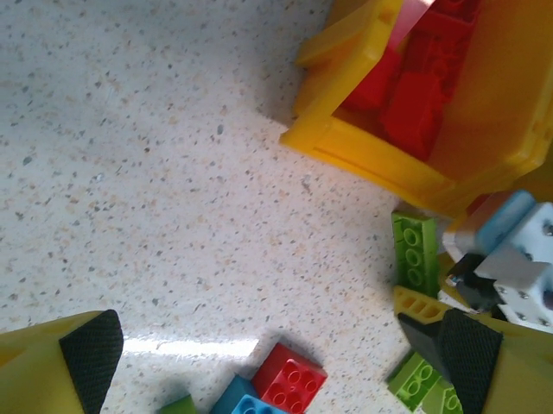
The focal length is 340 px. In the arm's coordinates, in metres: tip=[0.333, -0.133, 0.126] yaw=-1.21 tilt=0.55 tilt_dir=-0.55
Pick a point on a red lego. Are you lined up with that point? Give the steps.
Red lego: at (289, 380)
Going straight down, the gripper lands at: (197, 239)
Error right in the picture ≈ 0.050 m
Error up in the picture ≈ -0.093 m
Picture right, in the arm's axes = (cos(yaw), sin(yaw)) = (cos(-1.21), sin(-1.21)) = (0.353, -0.936)
Picture up, in the arm's axes = (-sin(yaw), cos(yaw)) = (0.936, 0.353)
Move = error right × picture right + error up × picture up = 0.050 × (0.353, -0.936) + (-0.093) × (0.936, 0.353) = (-0.069, -0.080) m
New position = tip + move = (0.333, -0.133) + (-0.069, -0.080) = (0.264, -0.213) m
Length of the move = √((-0.069)² + (-0.080)²) = 0.106 m
Lined up (within 0.02 m)? 0.106 ≥ 0.02, so no
